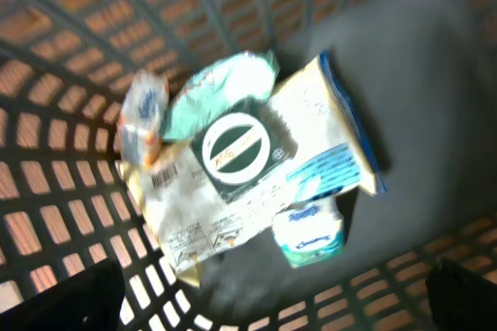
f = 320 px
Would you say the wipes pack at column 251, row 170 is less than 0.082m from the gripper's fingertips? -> No.
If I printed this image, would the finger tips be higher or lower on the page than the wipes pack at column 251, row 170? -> Lower.
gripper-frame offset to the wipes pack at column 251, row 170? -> 0.016m left, 0.041m down, 0.153m forward.
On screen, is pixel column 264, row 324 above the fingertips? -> No.
